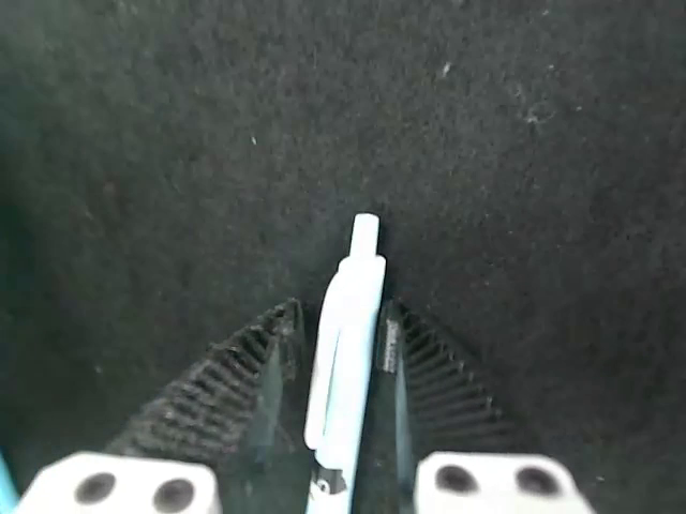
Does the pen at 345,343 lie beyond 3 in of the camera? Return JSON.

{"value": true}

Does the point at 356,85 lie beyond 6.1 in of the camera? Return JSON.

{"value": false}

Does the point at 599,101 lie beyond 2 in of the camera? Return JSON.

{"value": true}

Does the point at 620,282 lie beyond 2 in of the camera? Return JSON.

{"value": true}

Does the point at 140,190 lie beyond 2 in of the camera? Return JSON.

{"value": true}

Does the point at 587,417 lie beyond 9 in of the camera? Return JSON.

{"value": false}

